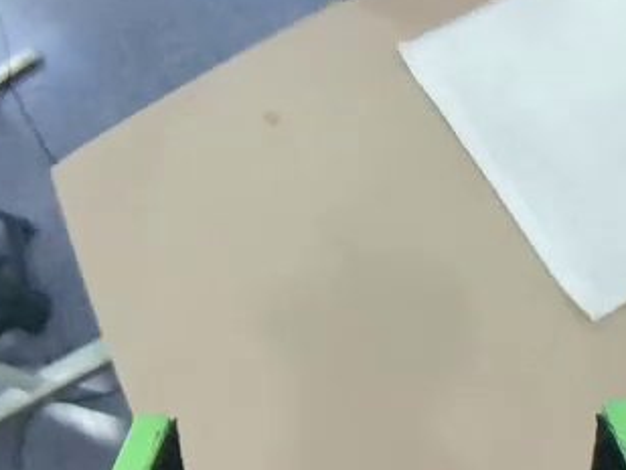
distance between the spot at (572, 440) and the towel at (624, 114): 326 millimetres.
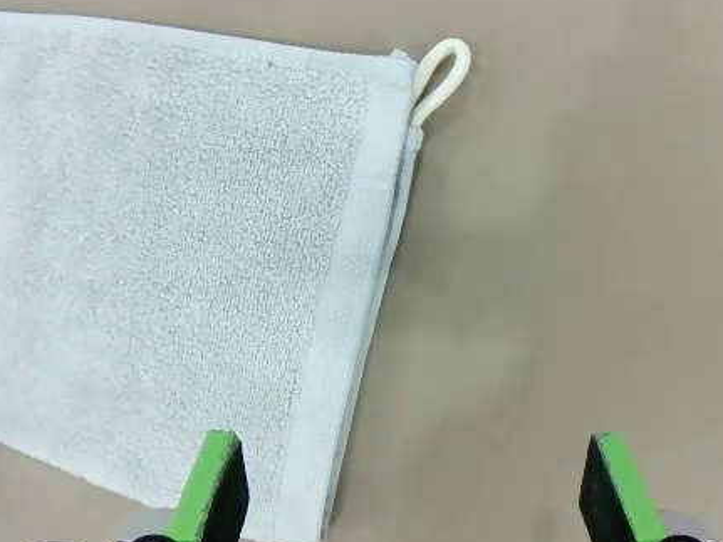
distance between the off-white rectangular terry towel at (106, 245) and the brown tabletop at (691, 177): 225 millimetres.
